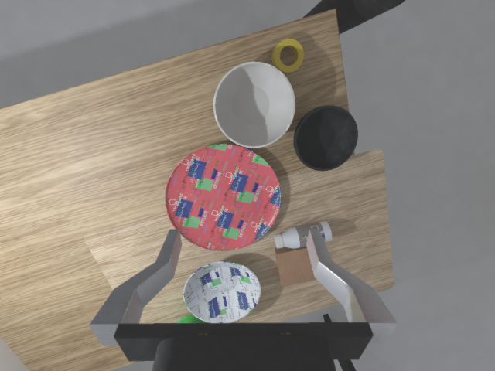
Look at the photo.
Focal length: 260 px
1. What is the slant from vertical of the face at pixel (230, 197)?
90°
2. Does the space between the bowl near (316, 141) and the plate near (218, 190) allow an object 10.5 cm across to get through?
no
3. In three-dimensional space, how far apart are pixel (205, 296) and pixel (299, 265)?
22.9 cm
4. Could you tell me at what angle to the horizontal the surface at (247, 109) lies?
0°
